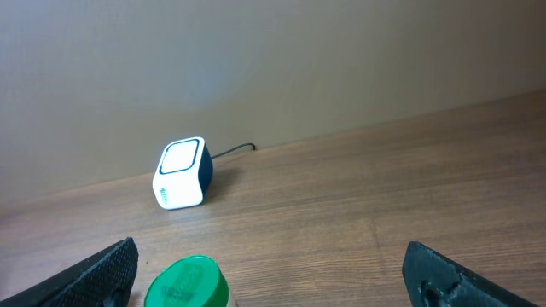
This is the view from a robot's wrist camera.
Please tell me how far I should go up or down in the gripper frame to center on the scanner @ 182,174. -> The gripper should go 16.7 centimeters down.
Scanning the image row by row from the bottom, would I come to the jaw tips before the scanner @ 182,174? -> Yes.
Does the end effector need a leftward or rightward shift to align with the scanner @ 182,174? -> Left, that's it.
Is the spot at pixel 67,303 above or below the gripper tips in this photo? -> In the photo, the spot at pixel 67,303 is below the gripper tips.
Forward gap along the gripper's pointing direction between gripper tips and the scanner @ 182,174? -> The scanner @ 182,174: 35.6 centimeters.
